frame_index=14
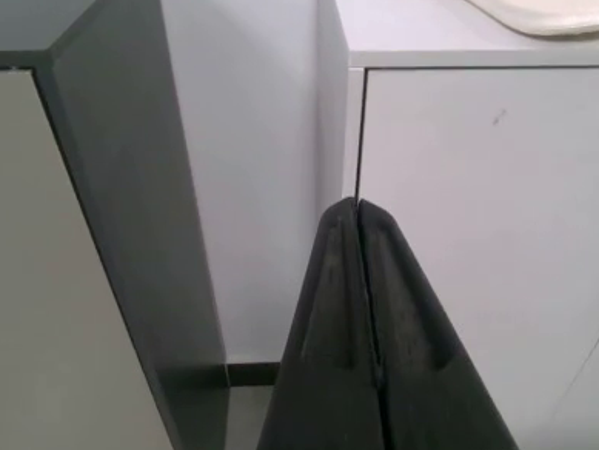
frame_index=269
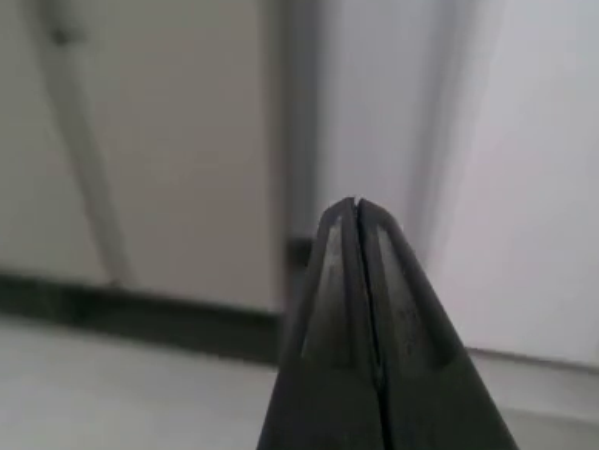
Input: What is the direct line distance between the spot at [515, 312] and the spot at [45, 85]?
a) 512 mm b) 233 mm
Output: a
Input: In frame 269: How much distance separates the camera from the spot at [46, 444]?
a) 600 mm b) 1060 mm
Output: a
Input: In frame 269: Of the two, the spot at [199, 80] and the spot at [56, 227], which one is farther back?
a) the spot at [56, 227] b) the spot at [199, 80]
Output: a
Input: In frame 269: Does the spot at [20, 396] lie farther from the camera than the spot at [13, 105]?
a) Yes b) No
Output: a
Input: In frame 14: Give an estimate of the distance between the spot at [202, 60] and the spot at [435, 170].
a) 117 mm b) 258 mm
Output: b
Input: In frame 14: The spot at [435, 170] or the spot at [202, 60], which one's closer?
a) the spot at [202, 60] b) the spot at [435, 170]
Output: b
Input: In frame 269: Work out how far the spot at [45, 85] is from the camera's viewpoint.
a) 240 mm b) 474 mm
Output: b
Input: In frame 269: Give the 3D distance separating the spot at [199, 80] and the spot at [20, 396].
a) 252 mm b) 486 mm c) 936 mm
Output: b
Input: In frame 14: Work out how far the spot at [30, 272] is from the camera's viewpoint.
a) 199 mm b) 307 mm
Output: b
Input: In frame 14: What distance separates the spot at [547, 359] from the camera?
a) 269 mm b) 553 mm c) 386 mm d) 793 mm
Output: c
